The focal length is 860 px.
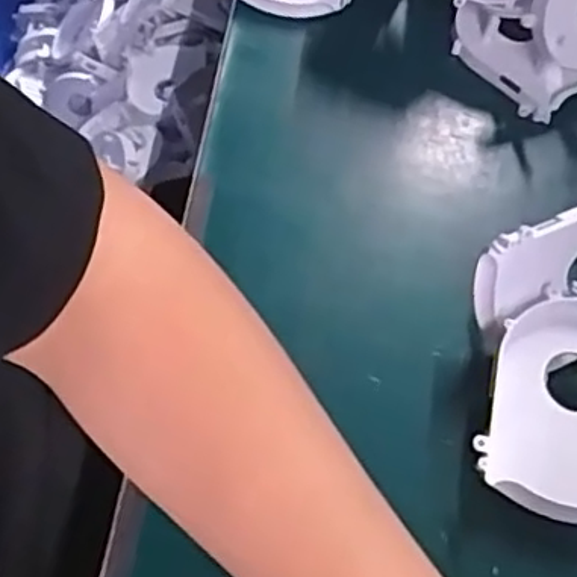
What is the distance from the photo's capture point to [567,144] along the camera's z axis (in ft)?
1.446

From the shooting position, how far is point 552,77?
1.418 ft

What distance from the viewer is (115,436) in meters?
0.315

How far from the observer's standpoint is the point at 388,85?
45.0 cm

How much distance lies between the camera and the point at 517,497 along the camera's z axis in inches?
13.90

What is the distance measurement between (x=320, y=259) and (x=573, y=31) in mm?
167

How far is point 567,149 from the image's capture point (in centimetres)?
43.8

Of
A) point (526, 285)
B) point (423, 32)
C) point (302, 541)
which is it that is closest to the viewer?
point (302, 541)

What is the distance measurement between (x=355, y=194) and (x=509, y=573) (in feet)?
0.573

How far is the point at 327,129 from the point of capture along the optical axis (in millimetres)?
437

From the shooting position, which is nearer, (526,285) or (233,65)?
(526,285)

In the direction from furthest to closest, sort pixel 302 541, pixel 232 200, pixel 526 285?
pixel 232 200, pixel 526 285, pixel 302 541

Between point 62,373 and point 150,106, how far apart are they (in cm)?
39.0

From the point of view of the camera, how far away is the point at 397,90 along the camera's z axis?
17.70 inches

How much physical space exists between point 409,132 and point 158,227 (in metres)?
0.170

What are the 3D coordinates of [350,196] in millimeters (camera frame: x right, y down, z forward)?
(30, -46, 417)

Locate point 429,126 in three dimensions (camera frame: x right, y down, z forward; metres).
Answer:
(0.072, -0.084, 0.438)

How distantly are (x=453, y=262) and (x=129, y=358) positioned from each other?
16.7cm

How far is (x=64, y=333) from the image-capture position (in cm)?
30.9

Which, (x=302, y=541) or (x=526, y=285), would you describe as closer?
(x=302, y=541)

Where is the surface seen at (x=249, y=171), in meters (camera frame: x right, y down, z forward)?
(-0.020, -0.058, 0.416)
